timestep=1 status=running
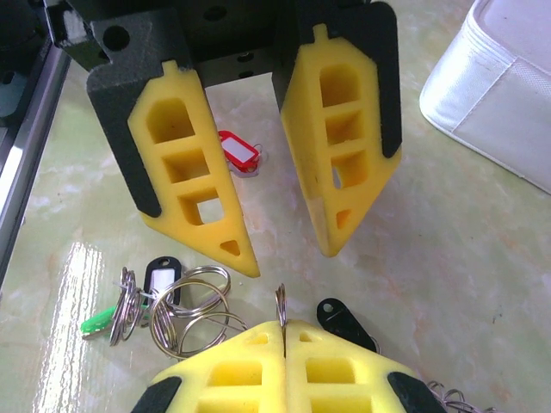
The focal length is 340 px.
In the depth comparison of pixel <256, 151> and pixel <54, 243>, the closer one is pixel <54, 243>.
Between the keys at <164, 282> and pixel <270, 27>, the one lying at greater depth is the keys at <164, 282>.
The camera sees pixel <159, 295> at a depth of 0.206 metres.
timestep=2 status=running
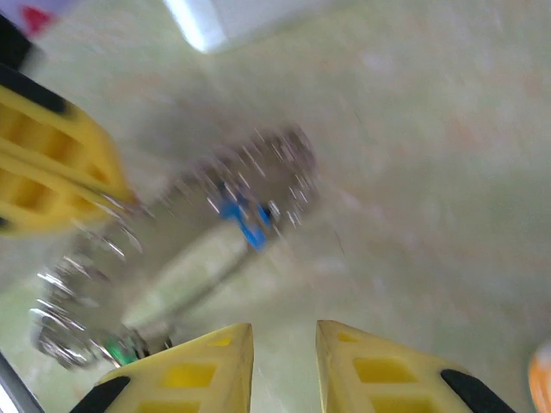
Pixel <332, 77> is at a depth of 0.322 metres.
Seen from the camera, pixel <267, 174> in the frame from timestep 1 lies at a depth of 0.278 metres.
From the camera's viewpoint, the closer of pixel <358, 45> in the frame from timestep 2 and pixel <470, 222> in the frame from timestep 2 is pixel <470, 222> in the frame from timestep 2.
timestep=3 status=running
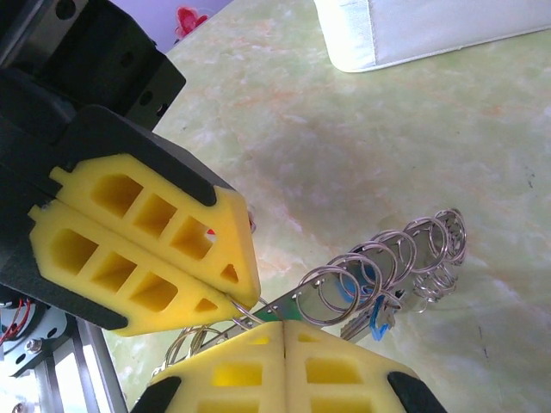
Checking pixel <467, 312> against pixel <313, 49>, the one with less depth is pixel <467, 312>.
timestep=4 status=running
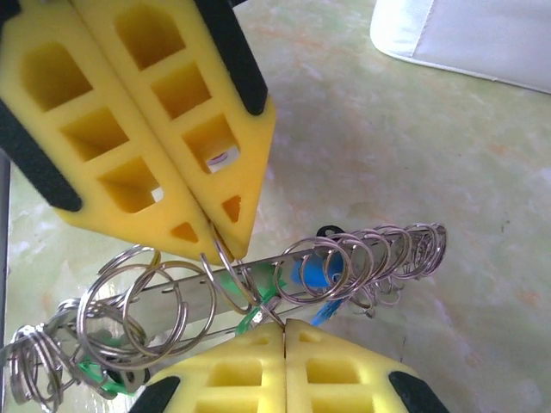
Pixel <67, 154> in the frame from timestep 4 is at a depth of 0.066 metres.
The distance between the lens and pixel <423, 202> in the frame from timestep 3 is 0.255 metres.
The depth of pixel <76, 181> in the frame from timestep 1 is 0.246 metres.
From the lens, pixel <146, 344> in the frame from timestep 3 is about 0.275 metres away.
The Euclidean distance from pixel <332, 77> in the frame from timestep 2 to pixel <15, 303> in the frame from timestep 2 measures 0.356 metres.
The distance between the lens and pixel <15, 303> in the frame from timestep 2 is 0.294 metres.
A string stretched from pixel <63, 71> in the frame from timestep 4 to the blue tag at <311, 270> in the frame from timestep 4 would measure 0.087 metres.
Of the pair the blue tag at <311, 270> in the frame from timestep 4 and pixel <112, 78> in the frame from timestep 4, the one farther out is the blue tag at <311, 270> in the frame from timestep 4.
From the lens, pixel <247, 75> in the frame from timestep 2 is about 0.351 metres away.
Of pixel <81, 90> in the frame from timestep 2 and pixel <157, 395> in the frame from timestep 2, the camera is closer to pixel <157, 395> in the frame from timestep 2.
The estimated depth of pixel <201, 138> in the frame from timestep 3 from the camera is 0.385 metres.
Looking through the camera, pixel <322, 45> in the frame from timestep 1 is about 0.086 metres away.
